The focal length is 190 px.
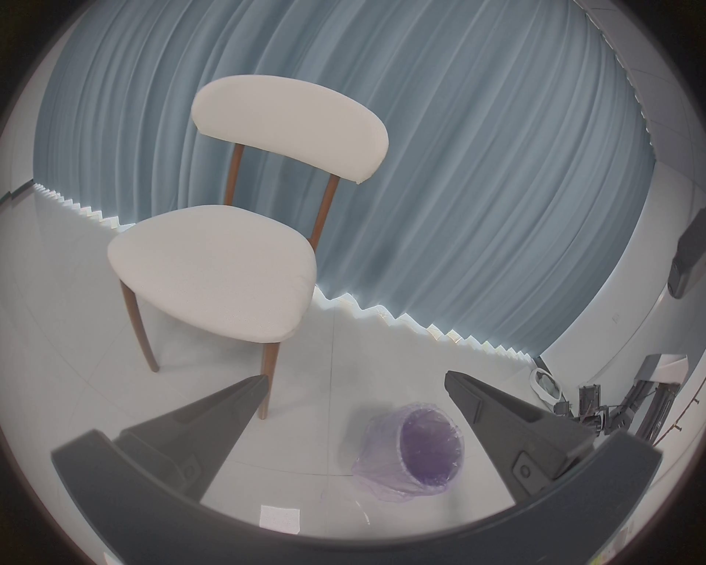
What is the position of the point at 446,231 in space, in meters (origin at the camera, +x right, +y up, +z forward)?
(0.425, 0.231, 0.792)

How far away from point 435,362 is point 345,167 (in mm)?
1026

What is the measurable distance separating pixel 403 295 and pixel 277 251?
2.524ft

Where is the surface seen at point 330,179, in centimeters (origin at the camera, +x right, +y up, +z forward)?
(-5.8, 27.4, 46.7)

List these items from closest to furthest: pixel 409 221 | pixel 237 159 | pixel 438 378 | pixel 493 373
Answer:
pixel 237 159
pixel 409 221
pixel 438 378
pixel 493 373

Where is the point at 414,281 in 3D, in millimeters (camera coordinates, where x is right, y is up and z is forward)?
(318, 6, 950)

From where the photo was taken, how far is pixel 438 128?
53.5 cm

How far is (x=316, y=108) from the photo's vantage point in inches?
11.82

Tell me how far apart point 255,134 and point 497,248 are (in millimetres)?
1062

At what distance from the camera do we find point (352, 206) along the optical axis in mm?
730

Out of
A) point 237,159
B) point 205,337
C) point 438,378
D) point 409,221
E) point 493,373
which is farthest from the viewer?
point 493,373

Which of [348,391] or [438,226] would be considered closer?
[348,391]

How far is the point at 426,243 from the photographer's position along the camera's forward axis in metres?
0.826

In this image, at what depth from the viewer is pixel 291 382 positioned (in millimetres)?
594

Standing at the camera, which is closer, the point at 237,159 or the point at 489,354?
the point at 237,159

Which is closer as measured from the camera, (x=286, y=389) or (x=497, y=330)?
(x=286, y=389)

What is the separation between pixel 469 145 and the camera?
0.535 meters

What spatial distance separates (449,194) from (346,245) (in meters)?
0.471

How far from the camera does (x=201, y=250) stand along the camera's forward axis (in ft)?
0.919

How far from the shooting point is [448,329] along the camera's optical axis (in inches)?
43.48

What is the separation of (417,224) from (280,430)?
2.840 ft

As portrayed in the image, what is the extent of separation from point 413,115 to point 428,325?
102.6cm

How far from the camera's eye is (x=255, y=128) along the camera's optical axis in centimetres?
31.9
